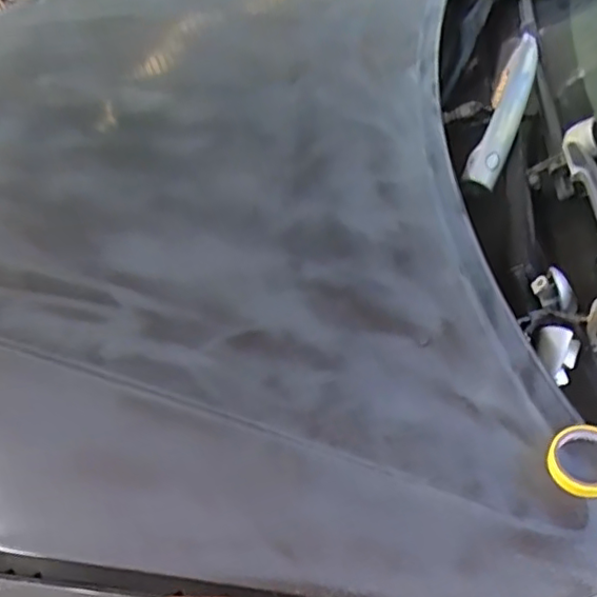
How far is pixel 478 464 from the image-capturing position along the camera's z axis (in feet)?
1.330

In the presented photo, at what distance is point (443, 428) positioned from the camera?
429 mm

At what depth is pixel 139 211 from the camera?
2.169ft

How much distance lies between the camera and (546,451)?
398mm

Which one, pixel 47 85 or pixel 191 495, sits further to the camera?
pixel 47 85

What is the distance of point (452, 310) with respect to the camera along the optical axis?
19.46 inches

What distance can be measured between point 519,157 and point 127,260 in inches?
15.11

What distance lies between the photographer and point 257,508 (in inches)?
16.30

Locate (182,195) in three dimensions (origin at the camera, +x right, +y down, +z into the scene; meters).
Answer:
(-0.110, -0.097, 0.667)

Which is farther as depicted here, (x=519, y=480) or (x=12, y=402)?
(x=12, y=402)

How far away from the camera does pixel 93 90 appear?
85.7cm

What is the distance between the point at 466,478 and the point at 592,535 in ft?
0.275

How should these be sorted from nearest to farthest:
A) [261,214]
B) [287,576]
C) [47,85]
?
[287,576] → [261,214] → [47,85]

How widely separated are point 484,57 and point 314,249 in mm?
426

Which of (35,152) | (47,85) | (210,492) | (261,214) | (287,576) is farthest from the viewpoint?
(47,85)

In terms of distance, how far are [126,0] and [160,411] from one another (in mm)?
753

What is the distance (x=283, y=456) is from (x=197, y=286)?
19.6 cm

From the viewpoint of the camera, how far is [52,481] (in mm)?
465

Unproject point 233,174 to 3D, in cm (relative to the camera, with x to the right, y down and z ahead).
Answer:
(-6.2, -12.1, 67.6)

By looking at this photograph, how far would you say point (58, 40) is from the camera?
913 mm

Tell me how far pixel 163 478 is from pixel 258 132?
0.408 meters

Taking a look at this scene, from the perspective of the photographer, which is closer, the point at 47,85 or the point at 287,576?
the point at 287,576

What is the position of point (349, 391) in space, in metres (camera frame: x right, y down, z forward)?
(0.037, 0.068, 0.462)
